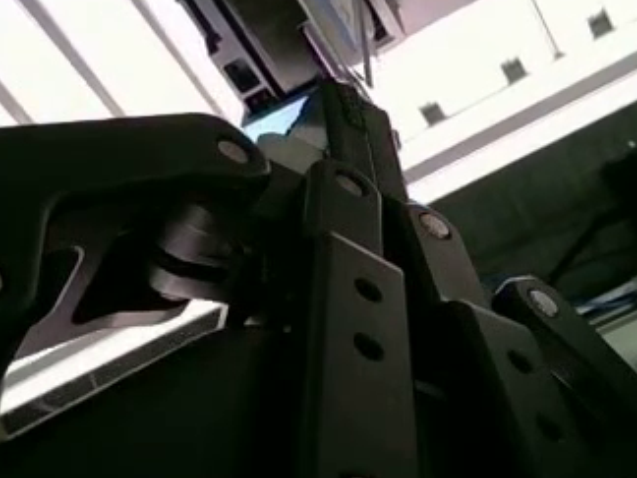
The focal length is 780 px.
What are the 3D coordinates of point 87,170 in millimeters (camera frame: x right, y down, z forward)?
(-29, -9, 97)

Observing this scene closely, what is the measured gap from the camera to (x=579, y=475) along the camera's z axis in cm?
8.2

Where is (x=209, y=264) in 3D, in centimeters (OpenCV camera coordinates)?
(-1.7, 0.4, 11.8)

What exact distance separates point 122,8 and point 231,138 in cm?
22.4

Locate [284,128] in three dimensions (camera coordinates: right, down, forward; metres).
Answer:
(-0.008, -0.024, 0.171)

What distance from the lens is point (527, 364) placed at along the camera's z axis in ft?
0.32

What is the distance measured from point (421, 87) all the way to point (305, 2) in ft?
0.59

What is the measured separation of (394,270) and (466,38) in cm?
24.4

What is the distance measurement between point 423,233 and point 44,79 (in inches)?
10.24

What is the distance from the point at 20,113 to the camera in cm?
34.3

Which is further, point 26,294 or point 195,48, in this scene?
point 195,48

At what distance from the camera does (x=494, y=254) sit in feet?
4.49

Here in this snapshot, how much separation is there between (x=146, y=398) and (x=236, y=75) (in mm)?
110

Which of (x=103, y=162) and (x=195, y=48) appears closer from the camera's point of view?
(x=103, y=162)

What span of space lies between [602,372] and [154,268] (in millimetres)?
65

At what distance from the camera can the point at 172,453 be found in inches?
2.88

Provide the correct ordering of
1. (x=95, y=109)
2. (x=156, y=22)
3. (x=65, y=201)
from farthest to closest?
(x=95, y=109)
(x=156, y=22)
(x=65, y=201)

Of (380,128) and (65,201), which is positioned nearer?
(65,201)

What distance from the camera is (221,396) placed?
8.2cm

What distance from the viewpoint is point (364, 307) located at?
9.5cm

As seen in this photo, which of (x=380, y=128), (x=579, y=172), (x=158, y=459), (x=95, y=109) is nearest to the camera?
(x=158, y=459)

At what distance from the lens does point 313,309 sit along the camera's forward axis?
9.1 centimetres

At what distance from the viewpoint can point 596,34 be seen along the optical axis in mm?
329
